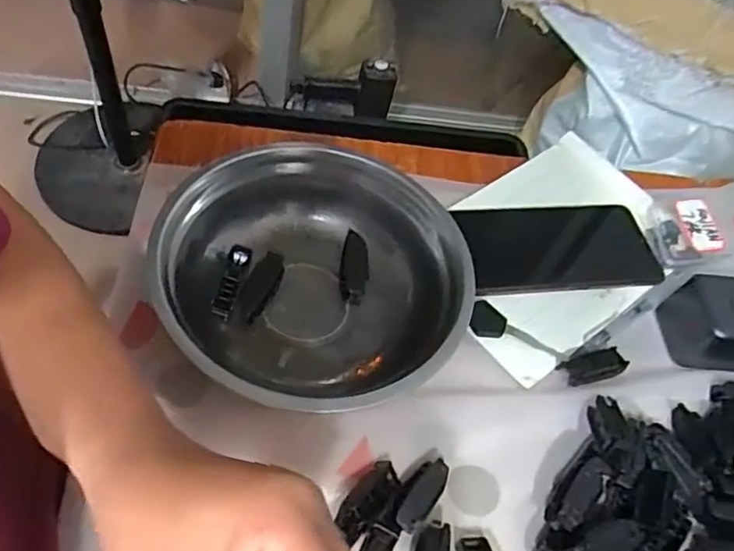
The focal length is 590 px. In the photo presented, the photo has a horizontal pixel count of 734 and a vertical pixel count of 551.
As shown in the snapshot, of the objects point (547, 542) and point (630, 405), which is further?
point (630, 405)

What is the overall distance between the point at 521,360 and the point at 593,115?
77.3 cm

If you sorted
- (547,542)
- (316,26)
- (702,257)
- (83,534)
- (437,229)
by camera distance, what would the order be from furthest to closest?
(316,26) → (702,257) → (437,229) → (547,542) → (83,534)

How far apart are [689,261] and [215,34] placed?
136.6cm

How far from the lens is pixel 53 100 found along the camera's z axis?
3.963 feet

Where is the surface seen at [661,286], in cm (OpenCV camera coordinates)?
(22.5, 0.9, 48.0)

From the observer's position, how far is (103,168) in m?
1.16

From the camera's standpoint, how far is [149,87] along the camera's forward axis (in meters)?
1.28

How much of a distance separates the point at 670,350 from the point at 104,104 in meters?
1.11

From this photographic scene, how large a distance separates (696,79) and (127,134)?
1006mm

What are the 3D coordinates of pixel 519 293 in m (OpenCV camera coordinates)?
(0.113, 0.014, 0.457)

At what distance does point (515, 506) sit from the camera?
0.38m

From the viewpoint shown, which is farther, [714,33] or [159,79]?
[159,79]

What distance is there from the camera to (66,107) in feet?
3.95

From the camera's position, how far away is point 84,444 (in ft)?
0.70

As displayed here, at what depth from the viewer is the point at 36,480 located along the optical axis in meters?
0.31

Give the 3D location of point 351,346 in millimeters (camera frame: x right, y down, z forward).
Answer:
(-11, 49, 412)

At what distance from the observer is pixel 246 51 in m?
1.50

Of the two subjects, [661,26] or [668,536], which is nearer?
[668,536]

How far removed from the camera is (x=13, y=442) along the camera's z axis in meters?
0.32

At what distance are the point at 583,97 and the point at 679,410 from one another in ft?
2.57

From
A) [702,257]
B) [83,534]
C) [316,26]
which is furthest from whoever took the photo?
[316,26]

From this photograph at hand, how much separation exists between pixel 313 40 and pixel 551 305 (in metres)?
0.99
